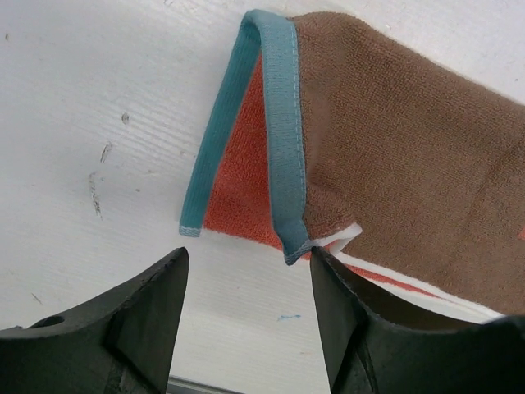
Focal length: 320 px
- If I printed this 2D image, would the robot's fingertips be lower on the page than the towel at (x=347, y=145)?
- Yes.
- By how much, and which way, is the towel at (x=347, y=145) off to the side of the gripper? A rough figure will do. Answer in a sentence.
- Taken left-right from the claw, the towel is located 5 cm right.
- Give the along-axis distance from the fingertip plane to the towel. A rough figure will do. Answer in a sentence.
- Along the tool axis, the towel sits beyond the tool tip by 6 cm.
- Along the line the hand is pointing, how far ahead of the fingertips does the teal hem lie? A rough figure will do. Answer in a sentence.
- The approach-axis offset between the TCP and the teal hem is 6 cm.
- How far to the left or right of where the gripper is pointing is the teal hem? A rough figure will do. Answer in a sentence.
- The off-center distance of the teal hem from the gripper centerline is 1 cm right.
